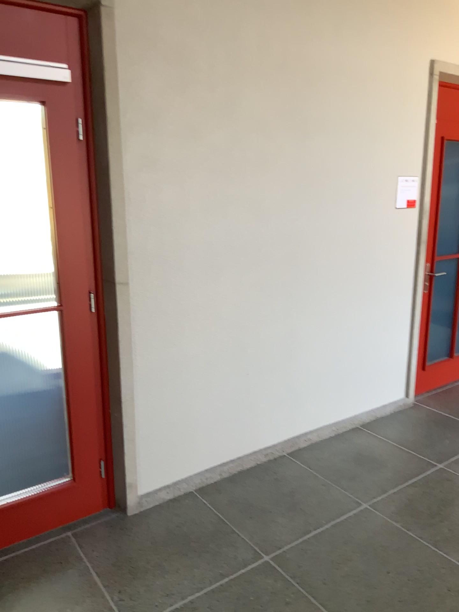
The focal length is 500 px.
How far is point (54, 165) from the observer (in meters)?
2.19

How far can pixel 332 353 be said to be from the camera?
338cm

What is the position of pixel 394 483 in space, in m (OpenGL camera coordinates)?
(0.93, -1.03, -2.84)

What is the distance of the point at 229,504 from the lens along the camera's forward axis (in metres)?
2.65

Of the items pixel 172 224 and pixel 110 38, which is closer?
pixel 110 38

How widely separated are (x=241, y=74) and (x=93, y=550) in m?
2.42

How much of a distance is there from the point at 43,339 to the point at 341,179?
1992mm

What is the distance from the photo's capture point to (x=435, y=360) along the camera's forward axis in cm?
407

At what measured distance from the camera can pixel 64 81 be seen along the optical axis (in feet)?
7.02

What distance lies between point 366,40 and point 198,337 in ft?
6.74

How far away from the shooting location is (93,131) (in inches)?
89.7

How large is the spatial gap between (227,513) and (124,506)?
531mm

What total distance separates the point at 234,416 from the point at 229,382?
222mm

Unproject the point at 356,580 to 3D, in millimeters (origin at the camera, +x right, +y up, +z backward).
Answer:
(544, -1199, -2148)

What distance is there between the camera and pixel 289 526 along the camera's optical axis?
2.48 metres

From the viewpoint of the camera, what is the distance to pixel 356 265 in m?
3.37

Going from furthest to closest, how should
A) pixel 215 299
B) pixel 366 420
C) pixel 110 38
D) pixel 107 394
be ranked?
pixel 366 420
pixel 215 299
pixel 107 394
pixel 110 38

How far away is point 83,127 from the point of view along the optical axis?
226 cm

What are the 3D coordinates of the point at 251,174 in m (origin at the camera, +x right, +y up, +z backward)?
(0.12, 0.68, -2.74)

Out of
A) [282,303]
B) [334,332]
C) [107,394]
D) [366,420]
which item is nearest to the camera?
[107,394]

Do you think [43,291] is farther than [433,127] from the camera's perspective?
No

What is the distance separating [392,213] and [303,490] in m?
1.93

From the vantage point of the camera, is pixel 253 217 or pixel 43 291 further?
pixel 253 217
